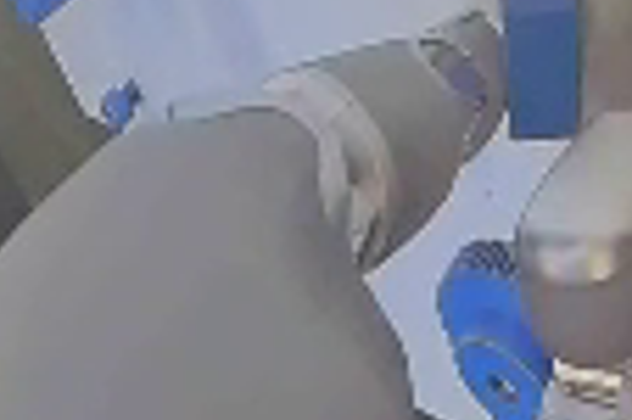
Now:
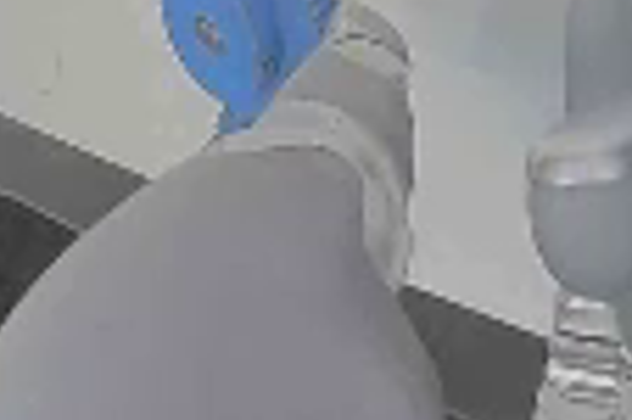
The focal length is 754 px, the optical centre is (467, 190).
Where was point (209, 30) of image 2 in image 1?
[502, 384]
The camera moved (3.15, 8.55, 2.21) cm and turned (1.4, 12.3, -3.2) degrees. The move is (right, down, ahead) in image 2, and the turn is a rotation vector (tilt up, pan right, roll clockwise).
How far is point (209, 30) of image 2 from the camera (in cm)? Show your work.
Same point in image 1: (502, 384)
Lens distortion: too large to triangulate
Depth by eye ≈ 19.5 cm
